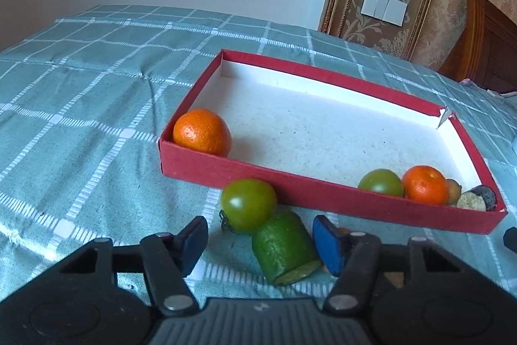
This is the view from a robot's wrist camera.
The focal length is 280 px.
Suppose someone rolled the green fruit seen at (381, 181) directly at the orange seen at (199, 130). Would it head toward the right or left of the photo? left
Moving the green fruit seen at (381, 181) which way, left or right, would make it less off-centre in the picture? left
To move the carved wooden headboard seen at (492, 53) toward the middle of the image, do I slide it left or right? left
